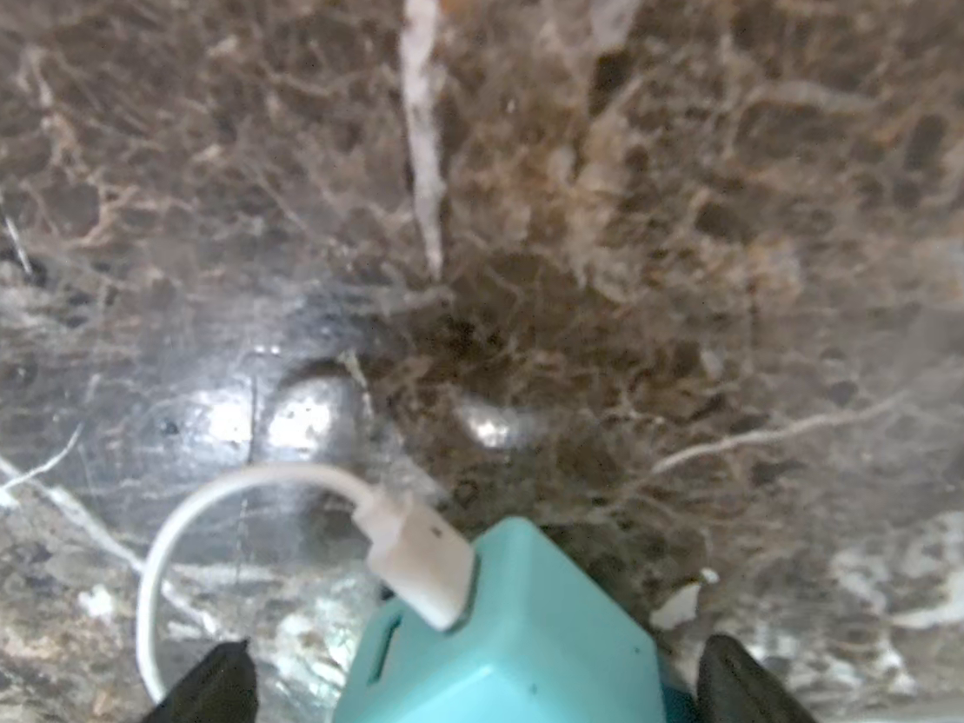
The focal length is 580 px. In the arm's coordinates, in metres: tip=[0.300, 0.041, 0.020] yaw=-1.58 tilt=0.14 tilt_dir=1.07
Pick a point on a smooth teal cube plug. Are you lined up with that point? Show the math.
Smooth teal cube plug: at (526, 716)
Going straight down, the gripper lands at: (477, 671)
Error right in the image ~ 0.009 m
Error up in the image ~ 0.011 m, after correcting for the viewing angle (in raw pixels, the point is below the landing spot)
Image right, in the arm's axes = (cos(yaw), sin(yaw)) = (cos(-1.58), sin(-1.58)) = (-0.009, -1.000)
Image up, in the arm's axes = (-sin(yaw), cos(yaw)) = (1.000, -0.009)
Move = error right * image right + error up * image up = 0.009 * (-0.009, -1.000) + 0.011 * (1.000, -0.009) = (0.011, -0.009) m
Target = tip + move = (0.300, 0.041) + (0.011, -0.009) = (0.311, 0.032) m
Length of the move = sqrt(0.011**2 + (-0.009)**2) = 0.014 m
Lined up (within 0.02 m)? 0.014 < 0.02, so yes
